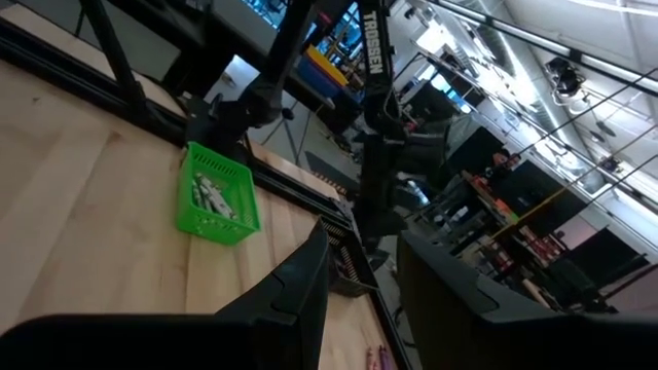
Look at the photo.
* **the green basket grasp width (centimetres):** 11.9
